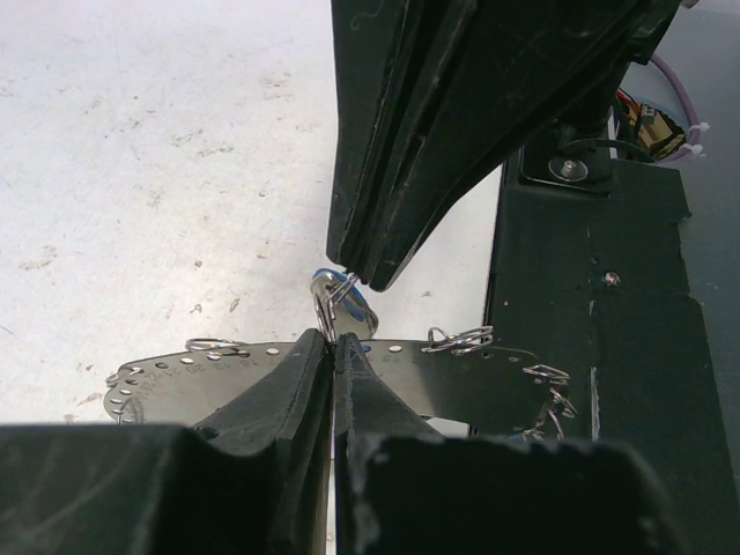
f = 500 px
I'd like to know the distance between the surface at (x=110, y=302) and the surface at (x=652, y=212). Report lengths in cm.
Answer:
About 39.4 cm.
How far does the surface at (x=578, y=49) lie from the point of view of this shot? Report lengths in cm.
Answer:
6.8 cm.
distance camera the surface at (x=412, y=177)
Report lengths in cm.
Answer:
It's about 9.3 cm away.
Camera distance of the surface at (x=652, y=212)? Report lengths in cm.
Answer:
38.5 cm, roughly.
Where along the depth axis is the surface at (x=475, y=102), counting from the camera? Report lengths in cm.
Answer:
Depth: 7.9 cm.
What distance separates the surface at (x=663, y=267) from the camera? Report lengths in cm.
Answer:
About 35.3 cm from the camera.
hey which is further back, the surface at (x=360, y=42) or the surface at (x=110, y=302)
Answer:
The farther one is the surface at (x=110, y=302).
